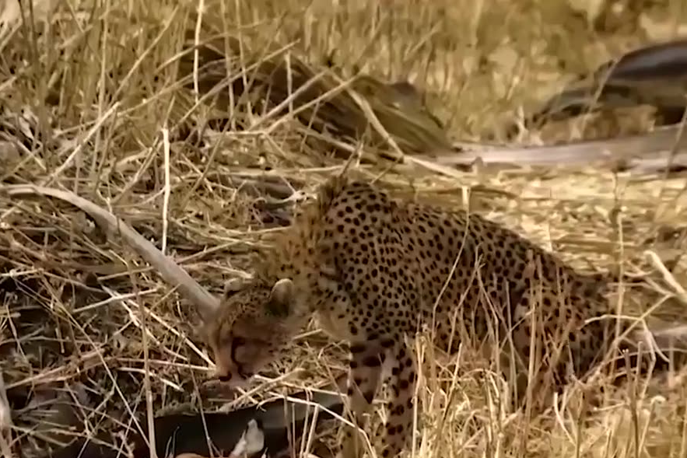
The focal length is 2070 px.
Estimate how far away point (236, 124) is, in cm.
427.9
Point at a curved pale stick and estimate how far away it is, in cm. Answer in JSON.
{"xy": [134, 242], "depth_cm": 362.5}
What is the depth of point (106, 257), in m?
3.696
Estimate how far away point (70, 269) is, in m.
3.635
